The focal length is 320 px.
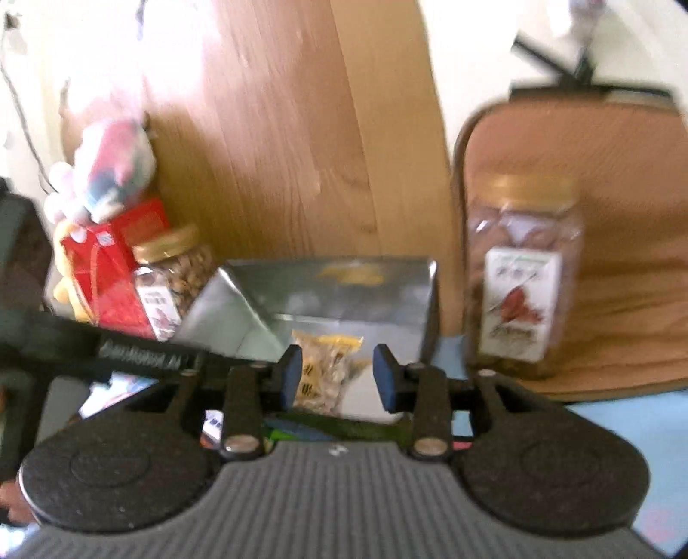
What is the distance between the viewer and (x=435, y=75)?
0.264m

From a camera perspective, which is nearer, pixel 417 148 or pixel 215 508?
pixel 215 508

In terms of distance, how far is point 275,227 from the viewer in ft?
1.376

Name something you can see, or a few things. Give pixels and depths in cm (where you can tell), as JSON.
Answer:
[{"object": "gold-lidded nut jar", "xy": [172, 280], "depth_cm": 34.4}, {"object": "red box", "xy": [108, 267], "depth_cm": 38.2}, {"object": "plush toy", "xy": [108, 172], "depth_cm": 34.7}, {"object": "tin", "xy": [344, 293]}, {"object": "brown cushion", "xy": [602, 215], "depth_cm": 24.0}]

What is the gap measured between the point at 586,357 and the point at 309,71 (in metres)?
0.402

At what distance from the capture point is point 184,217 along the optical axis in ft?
1.539

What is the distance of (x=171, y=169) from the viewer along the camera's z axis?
0.434 metres

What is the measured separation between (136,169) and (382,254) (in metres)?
0.361

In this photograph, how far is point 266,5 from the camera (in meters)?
0.269

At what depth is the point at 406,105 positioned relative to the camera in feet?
0.950

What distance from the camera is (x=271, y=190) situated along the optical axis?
394 millimetres

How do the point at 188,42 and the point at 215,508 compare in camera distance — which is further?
the point at 188,42

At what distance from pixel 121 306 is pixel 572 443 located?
1.744 ft

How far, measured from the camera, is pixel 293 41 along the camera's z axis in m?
0.287

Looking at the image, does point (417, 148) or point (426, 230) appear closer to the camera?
point (417, 148)

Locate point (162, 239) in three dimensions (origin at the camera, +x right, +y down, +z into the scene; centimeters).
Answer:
(-20.9, -4.4, 34.7)

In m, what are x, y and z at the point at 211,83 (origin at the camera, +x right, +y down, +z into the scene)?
(-0.163, -0.253, 0.344)

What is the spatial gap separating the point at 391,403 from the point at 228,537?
6.7 centimetres
